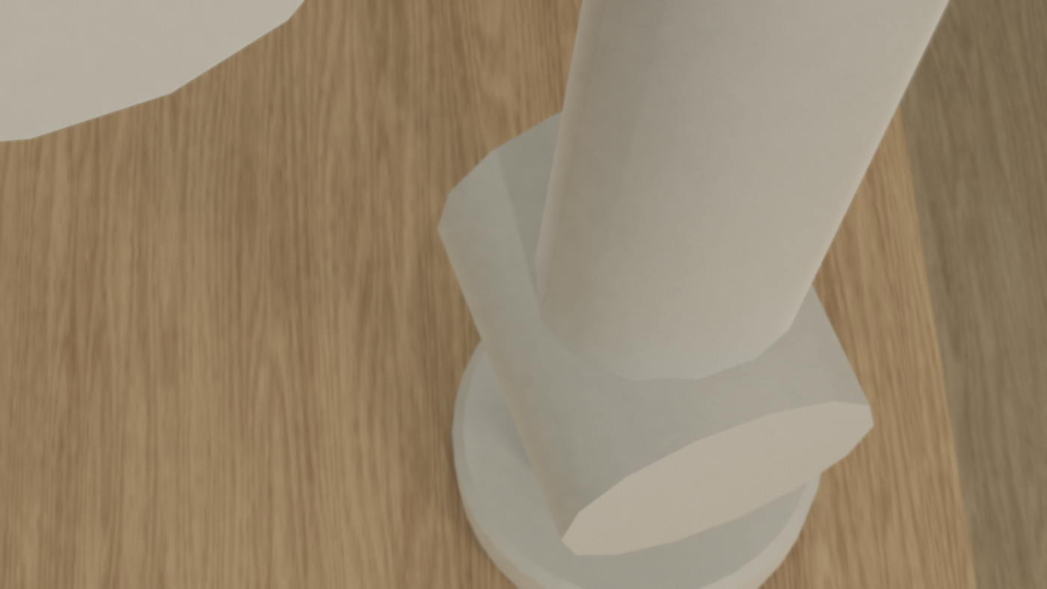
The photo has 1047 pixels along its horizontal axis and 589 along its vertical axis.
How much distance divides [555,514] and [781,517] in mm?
127

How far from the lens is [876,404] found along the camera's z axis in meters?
0.719

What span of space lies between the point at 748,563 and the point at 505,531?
0.273ft

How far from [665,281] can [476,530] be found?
0.747 ft

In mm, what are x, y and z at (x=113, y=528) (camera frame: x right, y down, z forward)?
(-148, 85, 704)

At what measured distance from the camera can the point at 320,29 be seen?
0.785 metres

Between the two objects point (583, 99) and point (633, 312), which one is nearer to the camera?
point (583, 99)

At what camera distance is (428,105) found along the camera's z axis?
30.35 inches

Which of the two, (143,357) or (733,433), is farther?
(143,357)

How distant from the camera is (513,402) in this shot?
0.579 meters

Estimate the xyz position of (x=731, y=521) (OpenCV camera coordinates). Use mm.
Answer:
(71, 77, 666)

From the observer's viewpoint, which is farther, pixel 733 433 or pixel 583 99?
pixel 733 433

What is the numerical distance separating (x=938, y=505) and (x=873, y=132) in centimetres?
29.6

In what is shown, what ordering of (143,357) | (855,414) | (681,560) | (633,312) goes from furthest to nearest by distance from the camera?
(143,357), (681,560), (855,414), (633,312)

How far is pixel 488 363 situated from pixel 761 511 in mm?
109

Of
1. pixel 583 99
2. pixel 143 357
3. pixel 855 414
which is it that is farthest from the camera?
pixel 143 357

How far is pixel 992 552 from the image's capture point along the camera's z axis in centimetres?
166.9

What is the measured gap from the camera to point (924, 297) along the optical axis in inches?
28.95

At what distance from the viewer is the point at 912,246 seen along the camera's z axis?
74.4 cm

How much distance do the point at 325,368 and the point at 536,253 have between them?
0.629 feet

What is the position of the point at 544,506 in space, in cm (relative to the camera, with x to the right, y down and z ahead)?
(0.7, 7.3, 66.9)

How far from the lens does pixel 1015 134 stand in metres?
1.827

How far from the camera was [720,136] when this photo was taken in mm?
417
